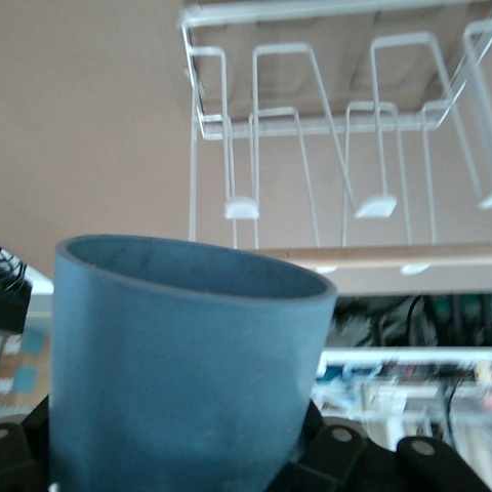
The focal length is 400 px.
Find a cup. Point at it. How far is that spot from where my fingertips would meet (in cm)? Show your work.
Where the fingertips would meet: at (181, 400), depth ≈ 16.4 cm
Cup: at (183, 359), depth ≈ 9.3 cm
Forward = object depth - fingertip depth = 9.3 - 16.4 = -7.1 cm
Right of the fingertips ≈ 0.5 cm
Down from the fingertips ≈ -3.7 cm
Straight-line distance = √(forward² + right² + down²) = √((-7.1)² + 0.5² + (-3.7)²) = 8.0 cm
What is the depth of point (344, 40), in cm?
30.6
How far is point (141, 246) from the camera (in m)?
0.15
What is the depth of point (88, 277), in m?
0.09
